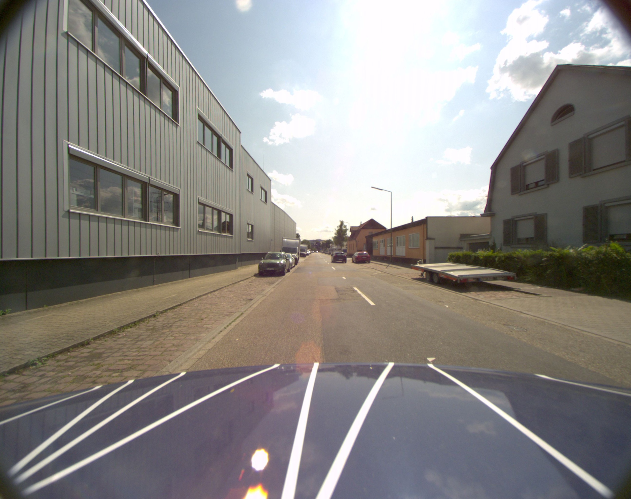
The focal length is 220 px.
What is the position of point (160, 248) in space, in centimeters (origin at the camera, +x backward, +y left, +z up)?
(-933, 660, 14)

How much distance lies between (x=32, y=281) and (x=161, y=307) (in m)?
2.84

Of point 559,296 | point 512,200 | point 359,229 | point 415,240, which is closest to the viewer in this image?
point 559,296

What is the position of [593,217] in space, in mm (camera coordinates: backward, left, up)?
(-9545, -11940, 1469)

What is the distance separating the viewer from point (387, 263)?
28602 millimetres

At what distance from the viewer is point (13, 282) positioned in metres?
5.13

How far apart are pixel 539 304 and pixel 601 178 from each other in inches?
273

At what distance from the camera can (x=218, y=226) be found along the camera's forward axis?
1450 cm

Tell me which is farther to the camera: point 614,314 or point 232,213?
point 232,213

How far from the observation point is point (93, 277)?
6.87 meters

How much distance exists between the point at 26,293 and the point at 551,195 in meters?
20.3

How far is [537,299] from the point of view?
852 centimetres

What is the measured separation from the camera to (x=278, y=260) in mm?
15209

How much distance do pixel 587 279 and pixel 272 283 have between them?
40.3 feet

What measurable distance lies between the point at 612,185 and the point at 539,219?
10.1ft

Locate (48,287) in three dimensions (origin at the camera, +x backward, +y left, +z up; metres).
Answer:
(-5.76, 6.97, -0.91)

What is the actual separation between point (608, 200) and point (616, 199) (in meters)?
0.21

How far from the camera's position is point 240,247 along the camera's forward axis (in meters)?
17.6

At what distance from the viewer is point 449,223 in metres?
18.2

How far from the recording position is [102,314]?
5.63 metres

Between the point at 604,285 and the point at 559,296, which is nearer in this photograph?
the point at 604,285

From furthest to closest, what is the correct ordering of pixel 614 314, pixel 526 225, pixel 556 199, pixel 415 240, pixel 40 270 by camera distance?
pixel 415 240 → pixel 526 225 → pixel 556 199 → pixel 614 314 → pixel 40 270

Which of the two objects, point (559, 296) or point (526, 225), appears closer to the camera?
point (559, 296)
